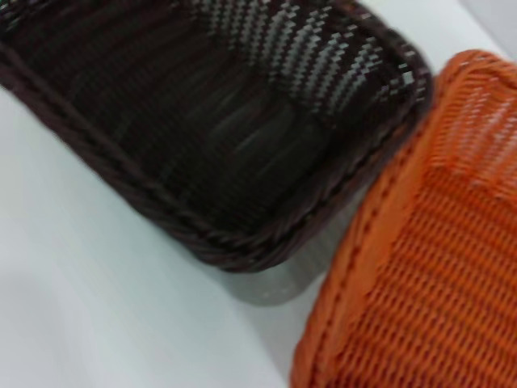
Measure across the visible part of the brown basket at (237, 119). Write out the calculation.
Actual size ≈ 19.3 cm
Edge pixels: (59, 135), (407, 135)
Size in the image = 407 − 59 = 348 px
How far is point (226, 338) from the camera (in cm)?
30.0
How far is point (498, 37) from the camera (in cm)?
50.2
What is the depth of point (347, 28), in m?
0.336
